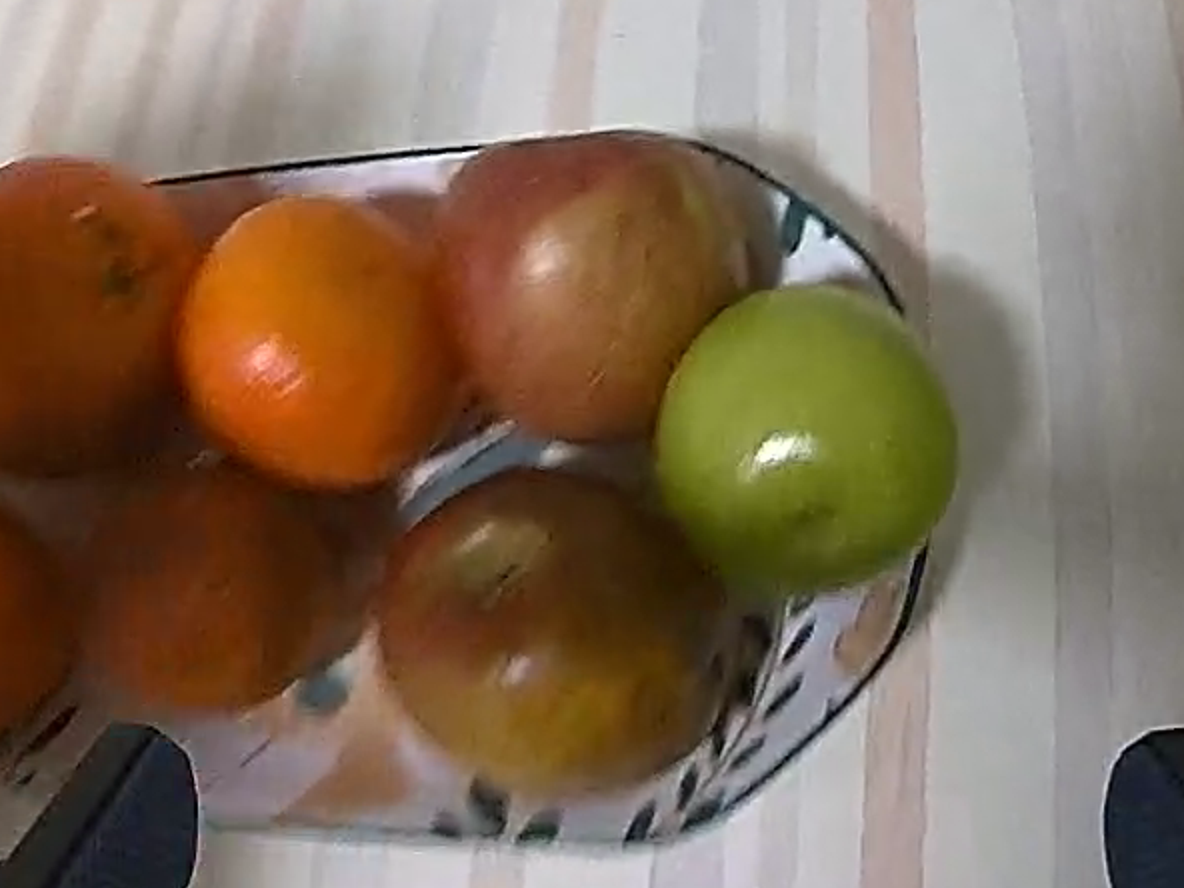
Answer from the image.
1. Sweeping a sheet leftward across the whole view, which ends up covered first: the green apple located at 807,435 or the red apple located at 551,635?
the green apple
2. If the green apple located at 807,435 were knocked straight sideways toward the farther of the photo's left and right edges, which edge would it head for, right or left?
left
